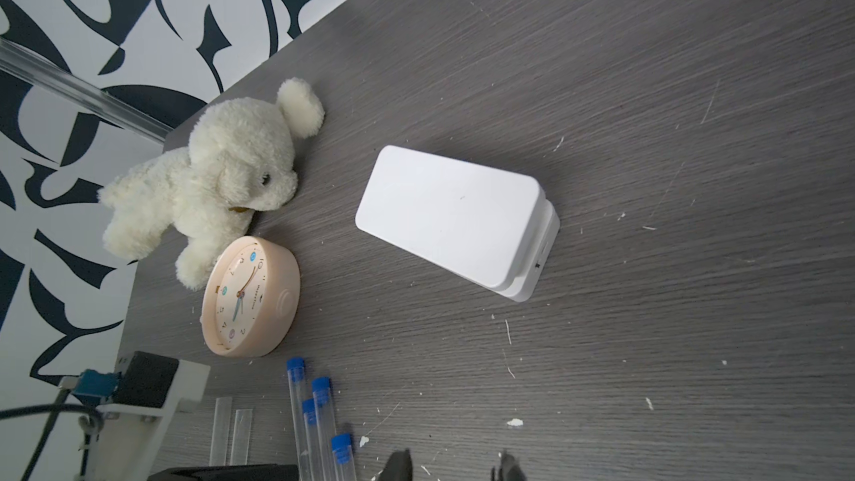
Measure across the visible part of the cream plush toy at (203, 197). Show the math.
Physical span ≈ 27.4 cm
Opposite edges: (124, 258), (322, 108)
Span in the image = sqrt((322 - 124)^2 + (258 - 108)^2) = 248 px
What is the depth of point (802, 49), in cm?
18.7
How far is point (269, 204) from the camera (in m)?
0.387
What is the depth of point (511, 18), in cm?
30.1
